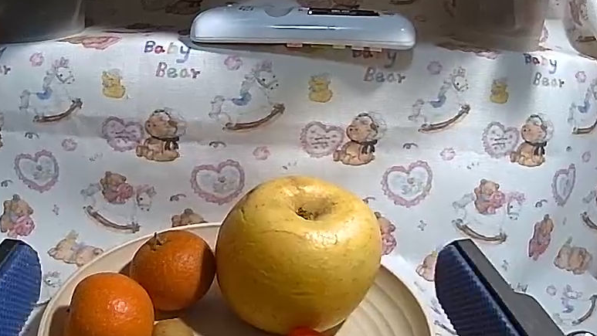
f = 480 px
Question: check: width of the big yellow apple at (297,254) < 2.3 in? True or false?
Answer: False

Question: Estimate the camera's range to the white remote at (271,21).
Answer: 11.3 in

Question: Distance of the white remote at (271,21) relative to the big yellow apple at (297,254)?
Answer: 5.6 in

